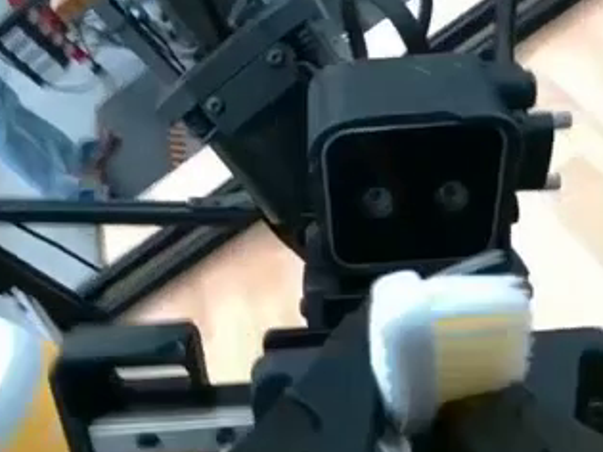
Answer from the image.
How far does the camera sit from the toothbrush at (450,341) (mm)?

76

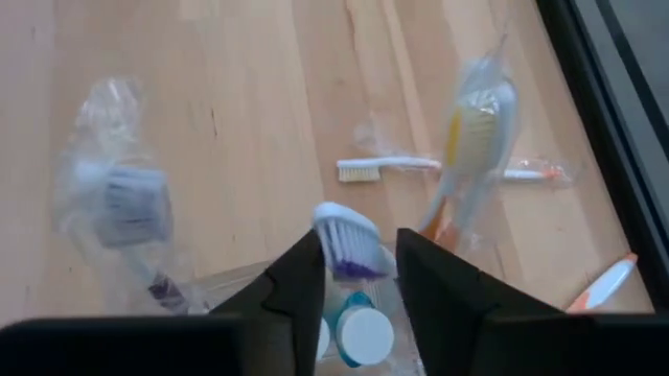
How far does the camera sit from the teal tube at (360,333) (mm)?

152

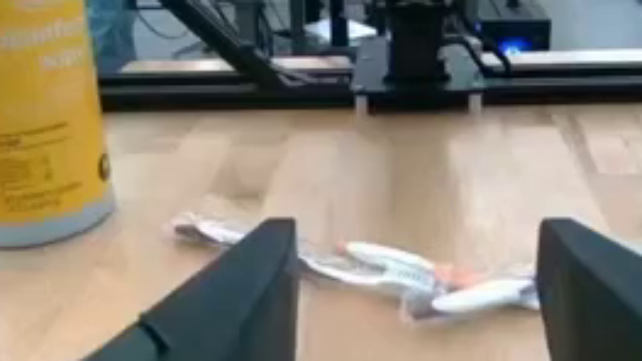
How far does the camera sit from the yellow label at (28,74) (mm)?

492

